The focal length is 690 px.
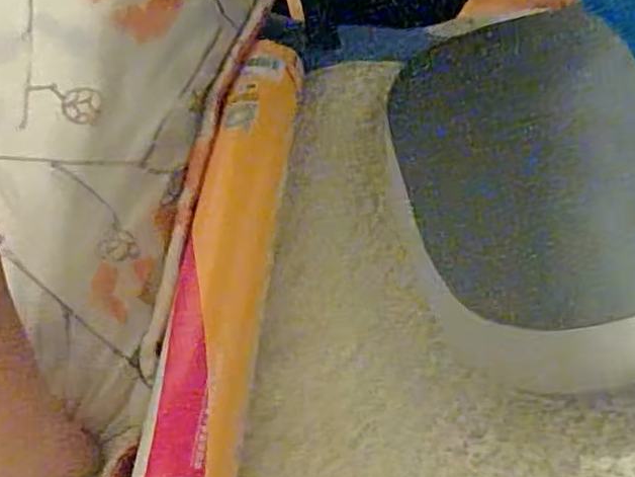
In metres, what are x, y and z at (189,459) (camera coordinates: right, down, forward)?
(-0.077, 0.133, 0.403)

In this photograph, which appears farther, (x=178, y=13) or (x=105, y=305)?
(x=178, y=13)

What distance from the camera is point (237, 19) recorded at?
606 millimetres

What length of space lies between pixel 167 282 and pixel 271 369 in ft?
0.335

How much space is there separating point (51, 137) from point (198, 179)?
0.381ft

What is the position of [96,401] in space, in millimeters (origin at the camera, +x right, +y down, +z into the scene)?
(-157, 116, 472)

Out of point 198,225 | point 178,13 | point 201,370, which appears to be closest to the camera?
point 201,370

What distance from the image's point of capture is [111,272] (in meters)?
0.495

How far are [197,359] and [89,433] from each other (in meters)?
0.103

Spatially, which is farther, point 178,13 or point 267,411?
point 178,13

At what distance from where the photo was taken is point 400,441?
1.564 feet

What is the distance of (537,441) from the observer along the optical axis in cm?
47.0

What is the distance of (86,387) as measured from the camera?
1.546 feet

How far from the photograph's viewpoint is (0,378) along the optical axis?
458 millimetres

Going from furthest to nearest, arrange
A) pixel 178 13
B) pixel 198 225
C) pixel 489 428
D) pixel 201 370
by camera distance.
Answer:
pixel 178 13
pixel 198 225
pixel 489 428
pixel 201 370

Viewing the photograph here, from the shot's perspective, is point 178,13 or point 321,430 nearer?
point 321,430

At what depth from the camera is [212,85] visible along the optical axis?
1.893ft

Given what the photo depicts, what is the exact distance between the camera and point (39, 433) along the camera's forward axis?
0.455 metres

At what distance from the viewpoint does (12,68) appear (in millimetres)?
528

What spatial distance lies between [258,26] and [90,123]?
6.94 inches

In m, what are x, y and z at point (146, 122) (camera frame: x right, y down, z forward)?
(-0.136, -0.092, 0.543)

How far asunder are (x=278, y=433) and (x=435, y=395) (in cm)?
11.9

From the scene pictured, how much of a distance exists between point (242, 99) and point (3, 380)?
0.295m
